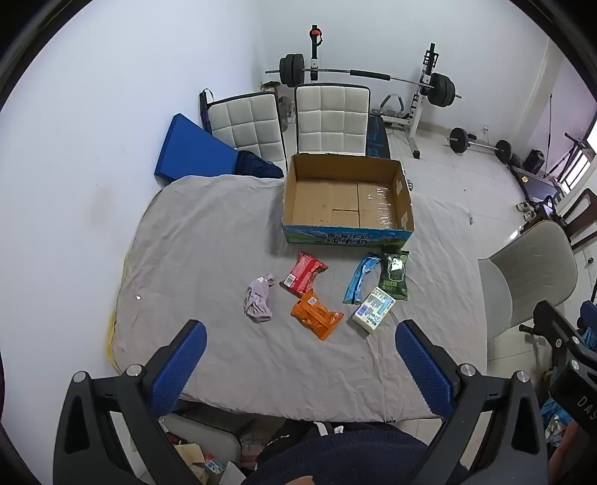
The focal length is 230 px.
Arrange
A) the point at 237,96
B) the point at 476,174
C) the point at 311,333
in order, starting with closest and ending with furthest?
the point at 311,333 → the point at 237,96 → the point at 476,174

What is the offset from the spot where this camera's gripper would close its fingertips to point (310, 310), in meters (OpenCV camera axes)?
(0.016, 0.104, 0.382)

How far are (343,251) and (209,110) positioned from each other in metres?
1.00

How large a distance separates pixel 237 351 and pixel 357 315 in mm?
289

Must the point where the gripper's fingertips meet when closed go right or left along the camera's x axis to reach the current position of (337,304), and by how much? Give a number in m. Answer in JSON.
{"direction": "right", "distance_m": 0.081}

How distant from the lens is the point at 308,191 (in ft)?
2.27

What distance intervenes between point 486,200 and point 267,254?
207.8 centimetres

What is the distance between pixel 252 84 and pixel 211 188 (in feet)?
4.71

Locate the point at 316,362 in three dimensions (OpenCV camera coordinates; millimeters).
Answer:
(29, 255, 471)

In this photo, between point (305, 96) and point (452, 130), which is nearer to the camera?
point (305, 96)

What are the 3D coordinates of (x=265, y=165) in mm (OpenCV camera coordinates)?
(-200, -436, 1131)

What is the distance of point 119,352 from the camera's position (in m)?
0.45

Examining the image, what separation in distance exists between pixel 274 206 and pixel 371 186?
31.1 centimetres

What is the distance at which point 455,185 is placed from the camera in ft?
5.40

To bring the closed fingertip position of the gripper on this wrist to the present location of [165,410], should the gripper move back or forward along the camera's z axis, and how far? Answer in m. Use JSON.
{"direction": "back", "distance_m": 0.065}

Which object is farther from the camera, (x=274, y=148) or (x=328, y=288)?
(x=274, y=148)

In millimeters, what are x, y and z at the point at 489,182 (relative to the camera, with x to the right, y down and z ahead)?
(1888, -684, 1690)

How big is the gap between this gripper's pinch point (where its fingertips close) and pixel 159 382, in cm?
8.8

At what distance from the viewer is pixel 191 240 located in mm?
624

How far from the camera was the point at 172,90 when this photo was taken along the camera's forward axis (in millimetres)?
676

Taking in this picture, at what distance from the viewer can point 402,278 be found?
21.52 inches

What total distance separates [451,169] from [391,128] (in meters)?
0.76

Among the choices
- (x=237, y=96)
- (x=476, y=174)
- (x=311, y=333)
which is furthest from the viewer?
(x=476, y=174)

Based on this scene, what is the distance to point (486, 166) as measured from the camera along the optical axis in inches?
71.11

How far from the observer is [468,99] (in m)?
1.52

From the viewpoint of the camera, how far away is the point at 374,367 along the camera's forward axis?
1.504 feet
